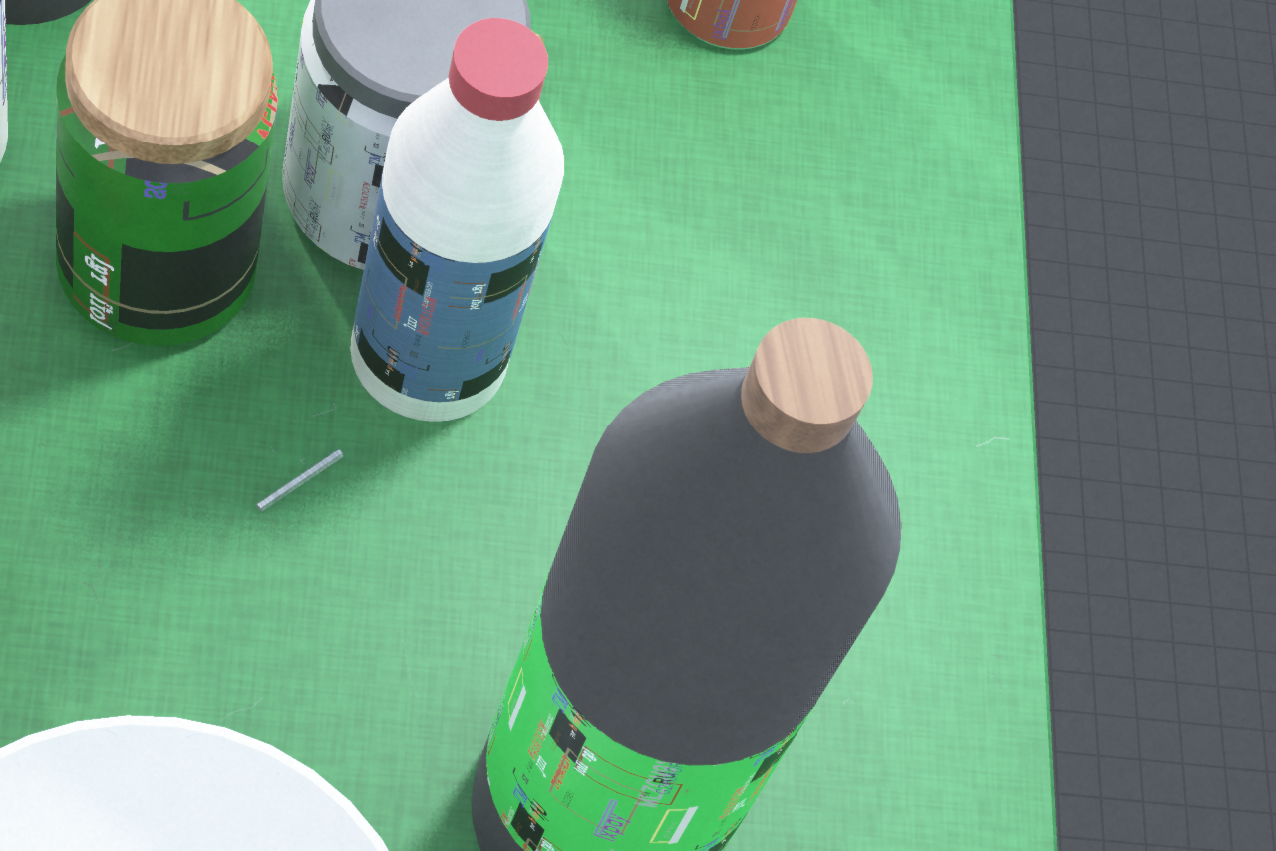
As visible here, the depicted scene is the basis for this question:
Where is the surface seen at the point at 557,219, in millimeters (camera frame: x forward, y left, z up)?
(1061, 31, 79)

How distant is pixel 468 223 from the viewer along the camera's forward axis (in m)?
0.894

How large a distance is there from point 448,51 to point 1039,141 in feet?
4.576

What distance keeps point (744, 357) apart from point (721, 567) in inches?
13.41

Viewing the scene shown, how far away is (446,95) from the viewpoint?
87.8cm

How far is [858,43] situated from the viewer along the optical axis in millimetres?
1128

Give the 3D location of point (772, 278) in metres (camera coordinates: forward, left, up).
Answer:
(1.066, -0.052, 0.057)

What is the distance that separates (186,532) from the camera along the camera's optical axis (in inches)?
38.19

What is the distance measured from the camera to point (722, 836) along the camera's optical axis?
875 mm

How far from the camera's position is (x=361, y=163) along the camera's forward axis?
38.15 inches

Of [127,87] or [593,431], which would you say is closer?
[127,87]

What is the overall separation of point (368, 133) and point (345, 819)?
0.782 ft

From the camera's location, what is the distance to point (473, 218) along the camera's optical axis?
2.930ft

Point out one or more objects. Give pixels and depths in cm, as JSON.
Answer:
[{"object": "jar", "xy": [162, 164], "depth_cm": 90.1}, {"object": "bottle", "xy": [694, 605], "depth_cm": 72.1}]

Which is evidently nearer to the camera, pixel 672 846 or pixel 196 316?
pixel 672 846

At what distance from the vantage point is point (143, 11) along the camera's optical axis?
0.909m

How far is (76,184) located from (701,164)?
26.7 centimetres
